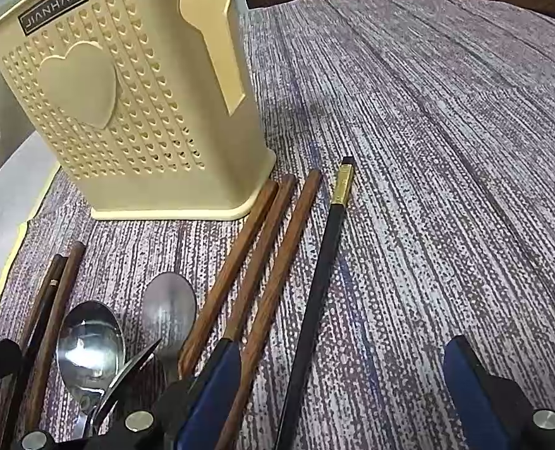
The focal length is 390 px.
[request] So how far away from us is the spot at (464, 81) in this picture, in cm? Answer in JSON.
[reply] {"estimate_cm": 26}
